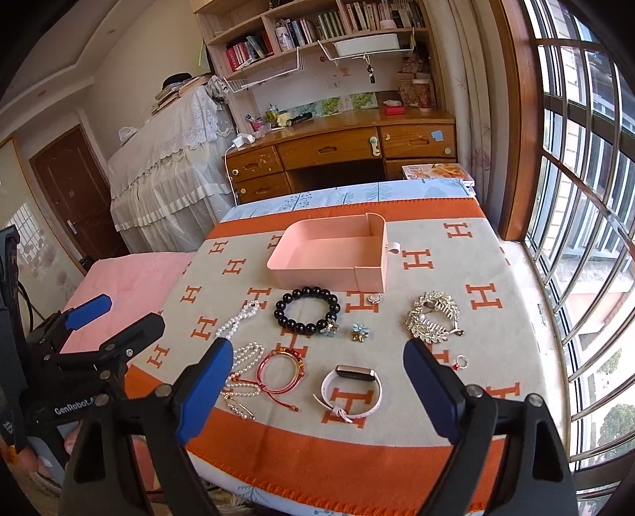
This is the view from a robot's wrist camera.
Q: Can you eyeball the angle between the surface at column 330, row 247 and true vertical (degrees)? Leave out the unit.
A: 89
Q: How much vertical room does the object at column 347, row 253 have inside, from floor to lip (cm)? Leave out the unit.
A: 4.5
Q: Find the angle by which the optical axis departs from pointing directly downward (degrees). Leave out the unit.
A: 51
